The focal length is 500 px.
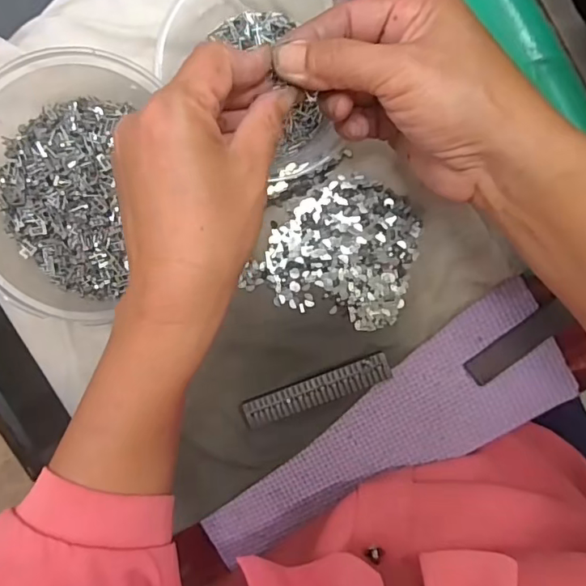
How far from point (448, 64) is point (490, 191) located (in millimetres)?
59

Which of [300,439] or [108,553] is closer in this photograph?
[108,553]

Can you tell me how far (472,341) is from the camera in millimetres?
359

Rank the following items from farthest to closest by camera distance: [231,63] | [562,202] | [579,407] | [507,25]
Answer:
[579,407] → [507,25] → [562,202] → [231,63]

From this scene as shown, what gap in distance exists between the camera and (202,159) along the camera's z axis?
18.8cm

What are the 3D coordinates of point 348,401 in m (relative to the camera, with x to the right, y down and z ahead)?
(0.035, 0.074, 0.351)

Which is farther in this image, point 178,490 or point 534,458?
point 534,458

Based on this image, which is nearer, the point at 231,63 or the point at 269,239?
the point at 231,63

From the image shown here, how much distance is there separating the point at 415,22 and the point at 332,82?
44mm

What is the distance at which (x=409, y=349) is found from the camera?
349 mm

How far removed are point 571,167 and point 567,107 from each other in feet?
0.32

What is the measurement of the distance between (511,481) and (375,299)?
0.15 metres

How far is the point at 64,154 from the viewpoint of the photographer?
0.896ft

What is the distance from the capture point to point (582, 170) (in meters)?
0.22

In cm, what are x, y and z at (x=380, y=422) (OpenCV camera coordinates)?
(5.7, 8.9, 35.8)

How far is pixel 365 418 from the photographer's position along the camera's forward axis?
35.6cm

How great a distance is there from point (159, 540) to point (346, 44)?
0.23 m

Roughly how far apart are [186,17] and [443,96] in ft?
0.64

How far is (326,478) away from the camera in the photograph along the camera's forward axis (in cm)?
35.7

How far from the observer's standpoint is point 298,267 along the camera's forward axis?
1.108ft

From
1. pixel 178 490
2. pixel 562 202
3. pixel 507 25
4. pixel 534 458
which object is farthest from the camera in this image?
pixel 534 458

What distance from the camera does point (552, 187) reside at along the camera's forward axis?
226 mm

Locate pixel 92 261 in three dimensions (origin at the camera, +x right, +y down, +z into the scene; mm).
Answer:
(-116, -18, 276)
